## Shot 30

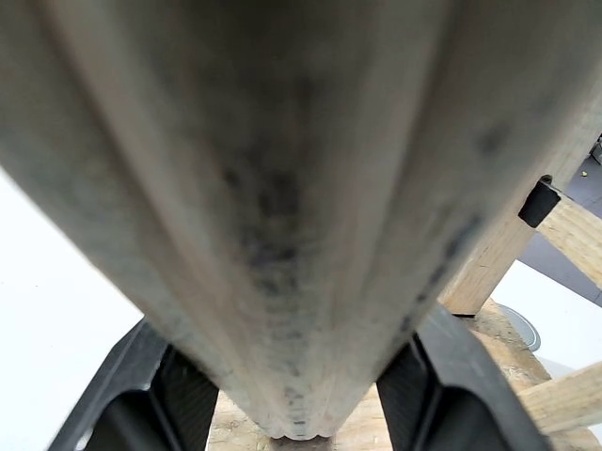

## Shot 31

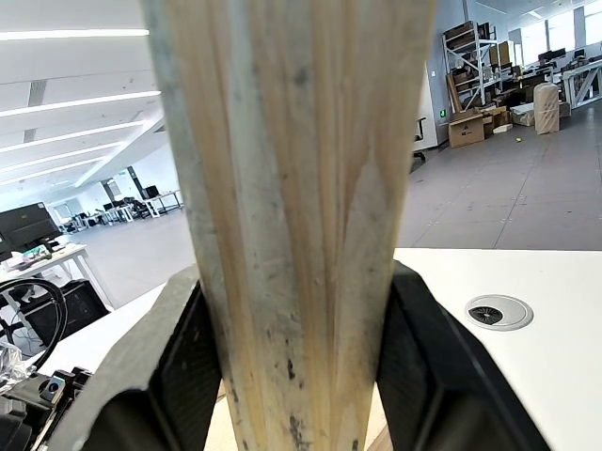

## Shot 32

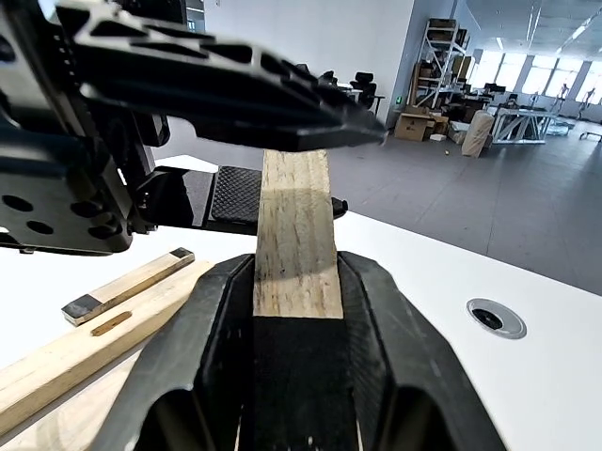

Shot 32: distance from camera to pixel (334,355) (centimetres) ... 7.4
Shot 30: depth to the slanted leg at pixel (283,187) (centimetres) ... 3.9
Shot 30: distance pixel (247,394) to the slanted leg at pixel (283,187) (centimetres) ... 5.9
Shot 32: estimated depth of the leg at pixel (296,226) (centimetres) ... 10.0
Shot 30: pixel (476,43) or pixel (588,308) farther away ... pixel (588,308)
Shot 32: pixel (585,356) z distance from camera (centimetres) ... 27.5
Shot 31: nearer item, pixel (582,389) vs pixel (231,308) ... pixel (231,308)
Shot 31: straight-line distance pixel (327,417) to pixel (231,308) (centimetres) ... 4.0
